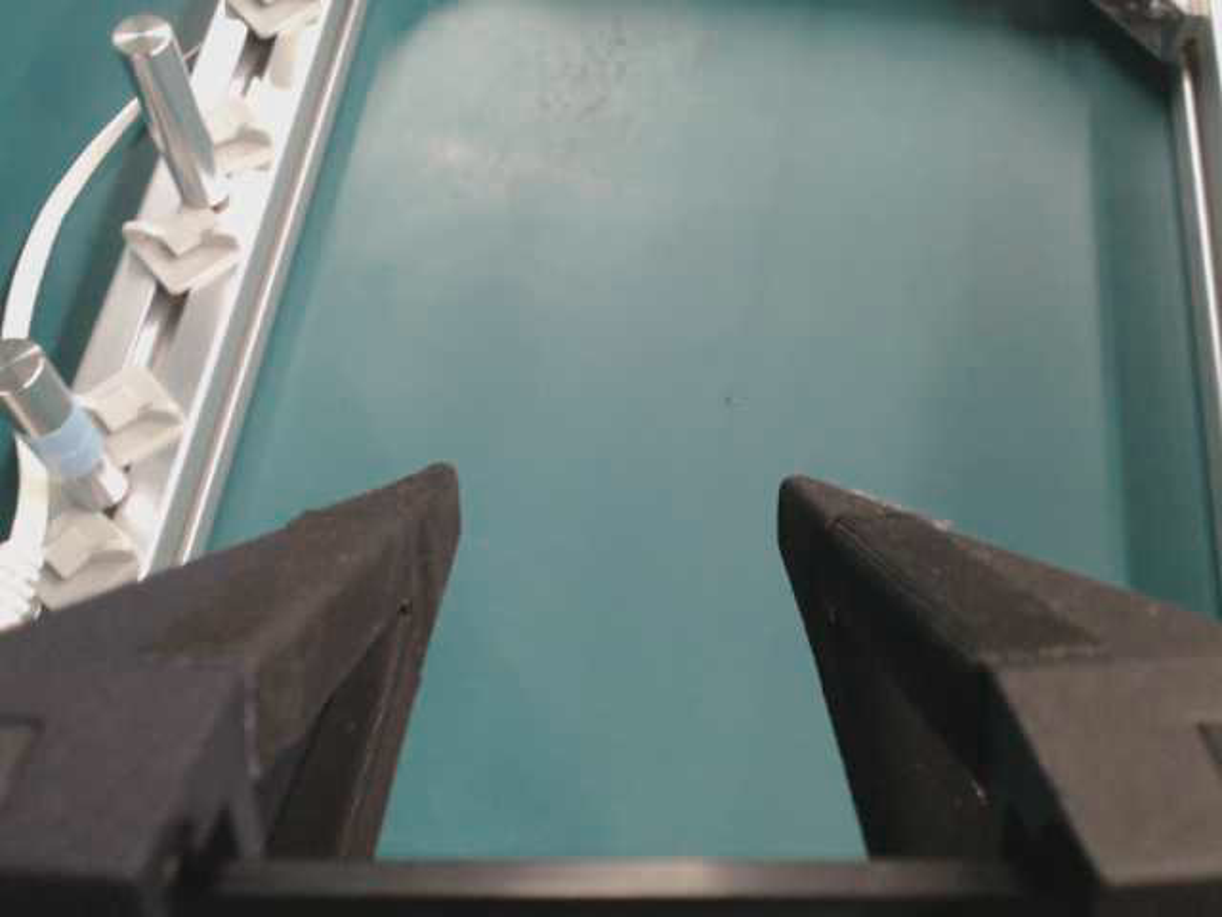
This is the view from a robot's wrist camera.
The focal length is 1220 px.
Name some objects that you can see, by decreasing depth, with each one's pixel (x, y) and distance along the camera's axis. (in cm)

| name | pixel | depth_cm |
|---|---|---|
| aluminum rail | [1198, 102] | 34.6 |
| aluminum rail | [168, 369] | 26.8 |
| silver metal cylinder | [157, 69] | 24.6 |
| silver metal cylinder | [33, 394] | 21.1 |

